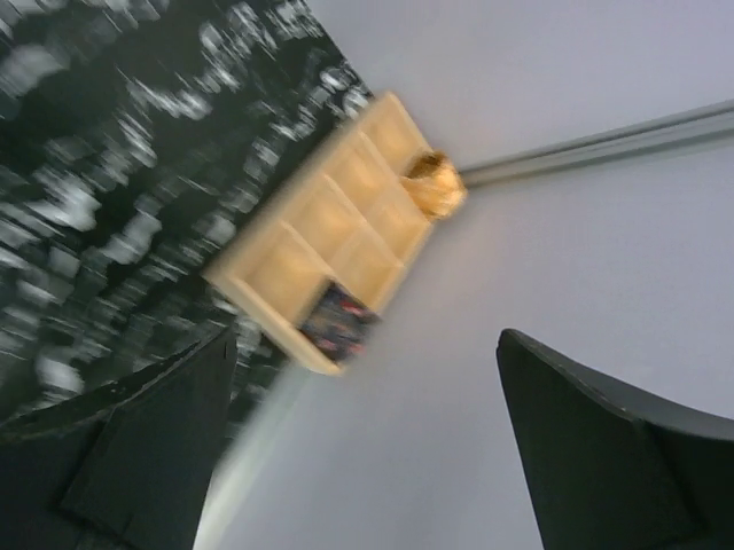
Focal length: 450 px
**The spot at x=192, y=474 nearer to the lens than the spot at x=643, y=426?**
no

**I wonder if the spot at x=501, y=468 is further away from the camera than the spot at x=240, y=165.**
no

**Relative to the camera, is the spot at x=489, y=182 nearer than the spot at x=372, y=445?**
no

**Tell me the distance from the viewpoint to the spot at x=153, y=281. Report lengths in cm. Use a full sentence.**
The spot at x=153, y=281 lies at roughly 41.2 cm from the camera.

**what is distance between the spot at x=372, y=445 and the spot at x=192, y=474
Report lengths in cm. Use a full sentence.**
The Euclidean distance from the spot at x=372, y=445 to the spot at x=192, y=474 measures 33.0 cm.

